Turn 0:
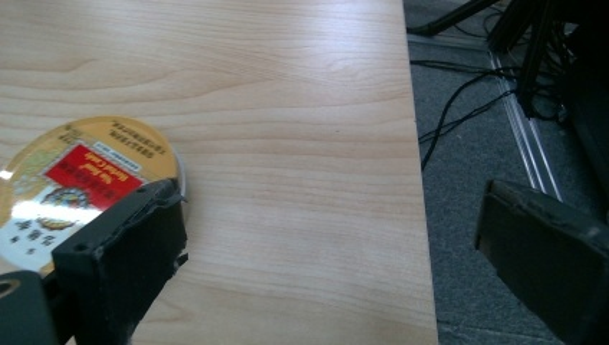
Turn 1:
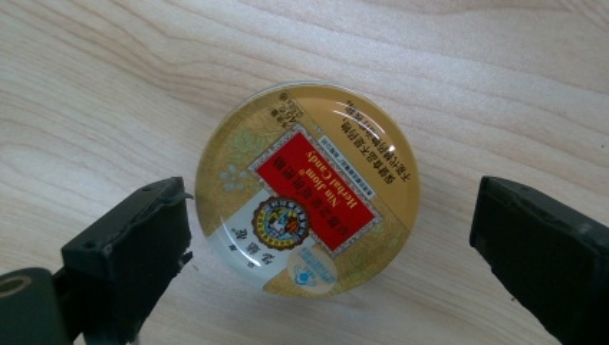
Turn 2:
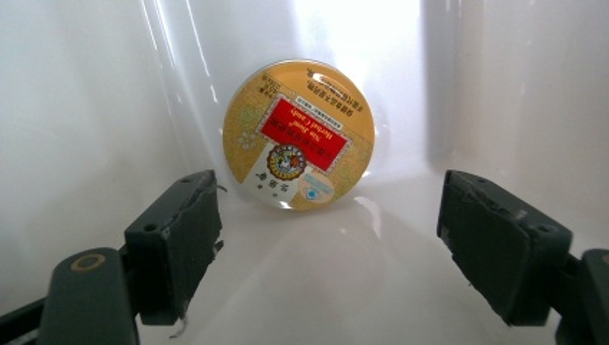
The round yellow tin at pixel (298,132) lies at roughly 14 cm from the camera.
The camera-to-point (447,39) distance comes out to 16 cm.
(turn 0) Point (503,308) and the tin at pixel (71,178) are 90 cm apart.
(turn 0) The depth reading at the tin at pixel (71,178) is 12 cm.
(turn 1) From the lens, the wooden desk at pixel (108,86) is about 11 cm away.
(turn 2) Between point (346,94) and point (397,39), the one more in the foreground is point (346,94).
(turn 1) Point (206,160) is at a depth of 9 cm.
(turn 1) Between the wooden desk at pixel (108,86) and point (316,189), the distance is 8 cm.
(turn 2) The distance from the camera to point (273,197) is 15 cm.
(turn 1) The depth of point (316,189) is 10 cm.
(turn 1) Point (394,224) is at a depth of 10 cm.
